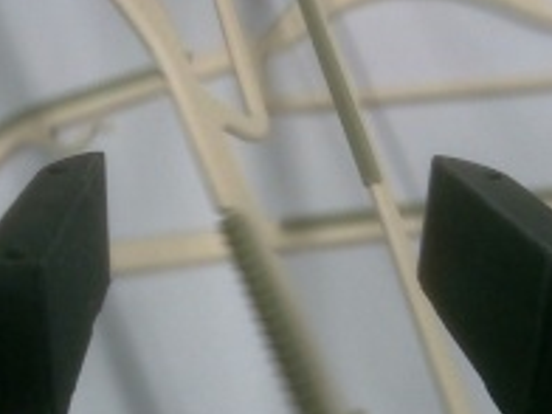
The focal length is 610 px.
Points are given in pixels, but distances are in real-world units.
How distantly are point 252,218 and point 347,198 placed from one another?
40 mm

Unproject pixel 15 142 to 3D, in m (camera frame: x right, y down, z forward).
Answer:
(-0.106, -0.026, 0.238)

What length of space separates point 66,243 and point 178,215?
0.166m

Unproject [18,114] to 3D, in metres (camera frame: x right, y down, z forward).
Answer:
(-0.106, -0.038, 0.240)

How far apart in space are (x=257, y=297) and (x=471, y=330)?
5.99 inches

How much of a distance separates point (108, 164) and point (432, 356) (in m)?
0.146

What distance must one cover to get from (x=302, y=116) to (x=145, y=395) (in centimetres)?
12.6

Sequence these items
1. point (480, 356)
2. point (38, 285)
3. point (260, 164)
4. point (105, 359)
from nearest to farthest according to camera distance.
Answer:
point (38, 285)
point (480, 356)
point (105, 359)
point (260, 164)

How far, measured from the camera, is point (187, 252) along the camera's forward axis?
239mm

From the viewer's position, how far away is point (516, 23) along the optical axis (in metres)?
0.283

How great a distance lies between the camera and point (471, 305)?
92mm

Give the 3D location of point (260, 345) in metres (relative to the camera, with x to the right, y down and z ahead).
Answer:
(-0.007, 0.052, 0.236)

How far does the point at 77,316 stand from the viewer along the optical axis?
0.082m

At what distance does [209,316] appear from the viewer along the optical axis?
236 millimetres

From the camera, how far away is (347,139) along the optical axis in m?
0.259

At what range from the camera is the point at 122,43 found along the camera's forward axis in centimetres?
25.4

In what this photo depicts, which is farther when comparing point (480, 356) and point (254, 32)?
point (254, 32)

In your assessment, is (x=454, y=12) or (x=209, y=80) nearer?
(x=209, y=80)

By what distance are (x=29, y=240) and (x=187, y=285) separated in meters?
0.167

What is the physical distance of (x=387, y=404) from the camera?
0.783ft

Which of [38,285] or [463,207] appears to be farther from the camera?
[463,207]

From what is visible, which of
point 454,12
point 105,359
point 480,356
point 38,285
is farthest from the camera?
point 454,12

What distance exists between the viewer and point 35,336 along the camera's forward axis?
6.9 centimetres
